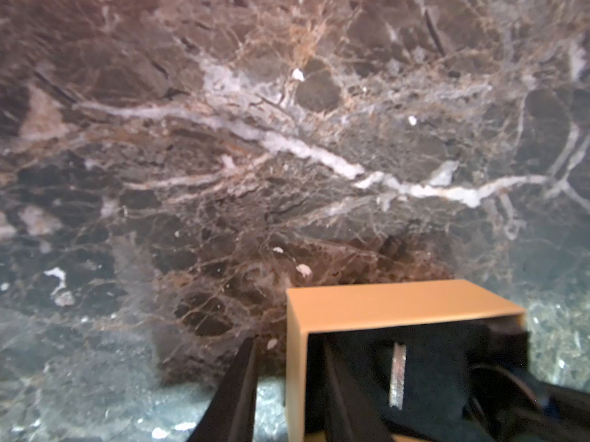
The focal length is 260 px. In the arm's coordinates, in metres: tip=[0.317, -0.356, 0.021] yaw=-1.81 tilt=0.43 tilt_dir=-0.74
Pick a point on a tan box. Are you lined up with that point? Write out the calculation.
Tan box: at (328, 309)
Spot straight below the gripper: (287, 350)
Error right in the picture ≈ 0.011 m
Error up in the picture ≈ 0.019 m
Picture right, in the arm's axes = (cos(yaw), sin(yaw)) = (cos(-1.81), sin(-1.81)) = (-0.237, -0.972)
Picture up, in the arm's axes = (-sin(yaw), cos(yaw)) = (0.972, -0.237)
Move = error right × picture right + error up × picture up = 0.011 × (-0.237, -0.972) + 0.019 × (0.972, -0.237) = (0.016, -0.015) m
Target = tip + move = (0.317, -0.356) + (0.016, -0.015) = (0.333, -0.371) m
Distance to move = √(0.016² + (-0.015)²) = 0.022 m
Lined up (within 0.02 m)? 0.022 ≥ 0.02, so no
